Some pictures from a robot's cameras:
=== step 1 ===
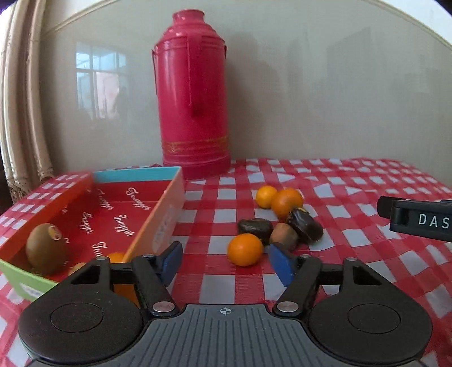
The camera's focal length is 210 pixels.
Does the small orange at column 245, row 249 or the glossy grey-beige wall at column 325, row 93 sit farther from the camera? I'd go with the glossy grey-beige wall.
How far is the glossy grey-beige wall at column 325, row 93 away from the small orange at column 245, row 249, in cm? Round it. The distance is about 48 cm.
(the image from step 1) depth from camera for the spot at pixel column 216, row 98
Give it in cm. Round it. Roughly 37 cm.
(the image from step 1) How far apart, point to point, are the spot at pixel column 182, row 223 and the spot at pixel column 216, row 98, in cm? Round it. My estimate is 24 cm.
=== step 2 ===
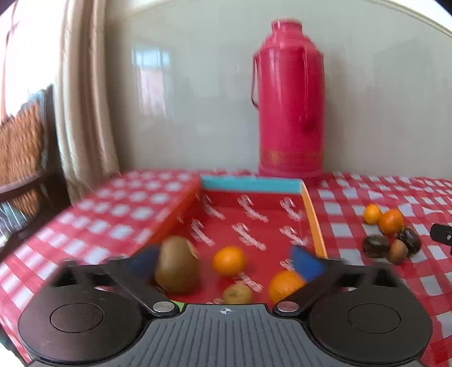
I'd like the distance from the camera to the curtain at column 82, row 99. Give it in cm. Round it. 49 cm or so.
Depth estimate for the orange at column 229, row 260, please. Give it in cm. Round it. Its depth is about 20 cm.
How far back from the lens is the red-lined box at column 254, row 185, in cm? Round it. Close to 33 cm.
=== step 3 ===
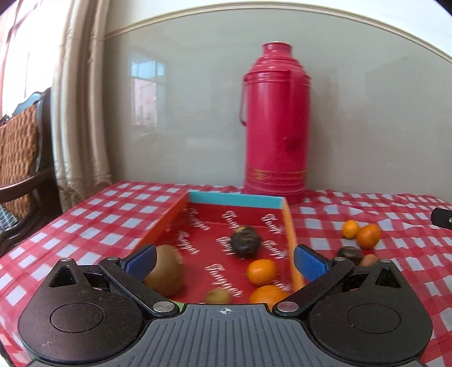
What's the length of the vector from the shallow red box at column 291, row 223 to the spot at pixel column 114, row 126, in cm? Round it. I'd say 64 cm.
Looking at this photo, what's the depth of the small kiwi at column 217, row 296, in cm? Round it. About 19 cm.
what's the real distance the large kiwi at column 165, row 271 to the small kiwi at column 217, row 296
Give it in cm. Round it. Around 6 cm, point to point.
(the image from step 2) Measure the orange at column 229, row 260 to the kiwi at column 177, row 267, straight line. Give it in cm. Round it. Roughly 5 cm.
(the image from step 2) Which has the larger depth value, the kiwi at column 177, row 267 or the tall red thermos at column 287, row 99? I think the tall red thermos.
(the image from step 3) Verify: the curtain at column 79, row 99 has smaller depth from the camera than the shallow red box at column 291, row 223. No.
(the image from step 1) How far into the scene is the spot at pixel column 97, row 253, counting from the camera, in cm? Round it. Approximately 21 cm.
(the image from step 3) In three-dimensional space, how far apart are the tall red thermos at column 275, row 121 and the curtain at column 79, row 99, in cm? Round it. 59 cm or so.
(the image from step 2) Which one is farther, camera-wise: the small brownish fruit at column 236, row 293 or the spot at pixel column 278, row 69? The spot at pixel column 278, row 69 is further.
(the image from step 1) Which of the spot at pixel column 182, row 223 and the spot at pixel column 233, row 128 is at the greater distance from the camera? The spot at pixel column 233, row 128 lies farther out.
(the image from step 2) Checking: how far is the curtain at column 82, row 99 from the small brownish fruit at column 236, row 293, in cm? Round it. Somewhere around 67 cm.
